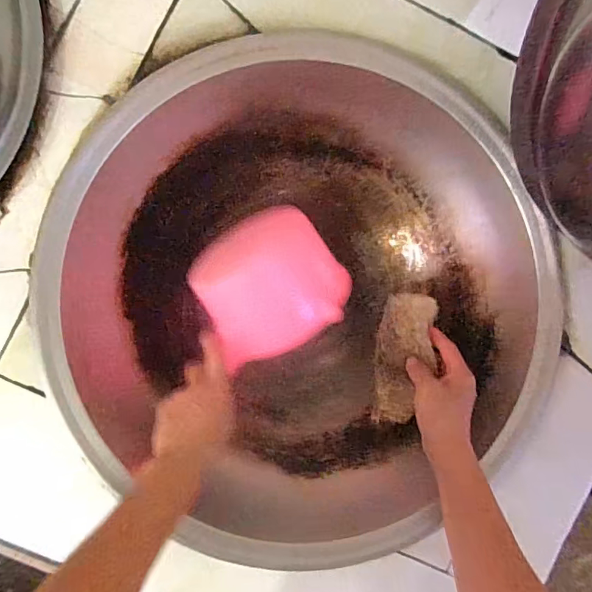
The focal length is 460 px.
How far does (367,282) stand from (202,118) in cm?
30.5

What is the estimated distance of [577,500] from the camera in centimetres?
52.3

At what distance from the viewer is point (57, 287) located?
1.462 ft

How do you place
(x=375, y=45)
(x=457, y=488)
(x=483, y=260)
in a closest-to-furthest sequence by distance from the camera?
(x=457, y=488) < (x=375, y=45) < (x=483, y=260)

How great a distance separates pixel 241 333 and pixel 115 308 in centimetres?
13.8

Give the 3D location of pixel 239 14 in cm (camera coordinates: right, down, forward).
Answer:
(-5.9, -29.2, 47.4)

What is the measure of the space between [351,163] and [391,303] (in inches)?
7.47

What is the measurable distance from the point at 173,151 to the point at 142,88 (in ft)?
0.25

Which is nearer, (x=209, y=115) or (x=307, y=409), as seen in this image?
(x=209, y=115)

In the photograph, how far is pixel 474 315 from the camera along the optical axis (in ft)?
1.89

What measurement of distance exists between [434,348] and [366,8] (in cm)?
37.9

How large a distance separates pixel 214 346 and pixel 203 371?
31 millimetres

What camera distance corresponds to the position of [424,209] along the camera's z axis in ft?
1.93

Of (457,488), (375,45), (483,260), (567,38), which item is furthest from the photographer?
(483,260)

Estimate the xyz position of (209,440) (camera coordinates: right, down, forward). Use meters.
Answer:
(-0.087, 0.144, 0.456)

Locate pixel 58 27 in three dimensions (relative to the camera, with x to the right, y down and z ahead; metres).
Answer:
(-0.236, -0.266, 0.452)

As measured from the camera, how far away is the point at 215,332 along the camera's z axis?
0.51 meters

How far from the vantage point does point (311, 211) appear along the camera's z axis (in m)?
0.62

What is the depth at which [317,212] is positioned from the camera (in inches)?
24.62

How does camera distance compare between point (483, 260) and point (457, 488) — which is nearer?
point (457, 488)

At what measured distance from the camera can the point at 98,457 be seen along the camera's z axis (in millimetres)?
440

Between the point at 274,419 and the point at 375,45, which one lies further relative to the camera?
the point at 274,419

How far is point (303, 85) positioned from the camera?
53.2 centimetres
